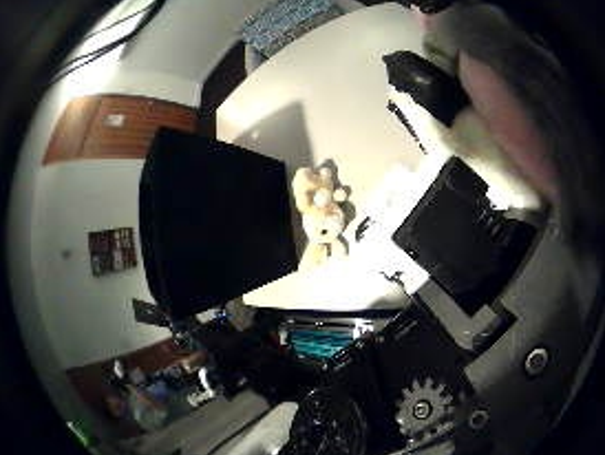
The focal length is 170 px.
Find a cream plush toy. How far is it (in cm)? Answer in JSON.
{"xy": [319, 199], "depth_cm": 28.4}
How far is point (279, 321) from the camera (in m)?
1.085
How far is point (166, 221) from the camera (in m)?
0.167
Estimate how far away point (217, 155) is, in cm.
23.5
